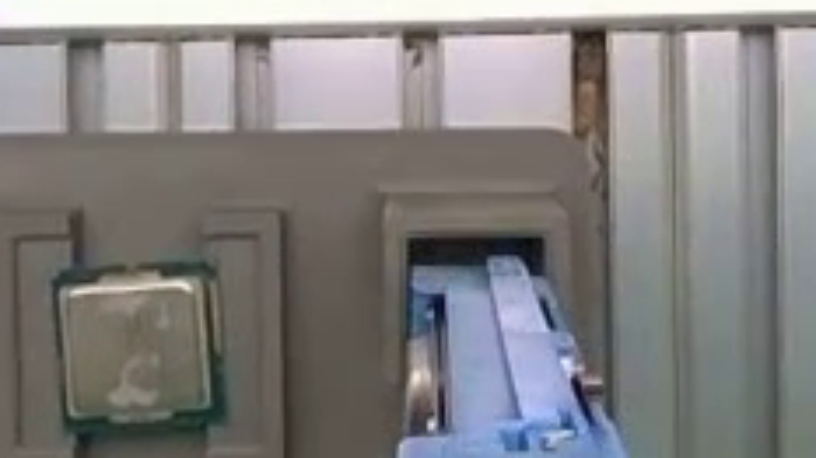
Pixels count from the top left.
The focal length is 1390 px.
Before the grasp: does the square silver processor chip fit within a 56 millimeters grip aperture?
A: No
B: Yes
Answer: B
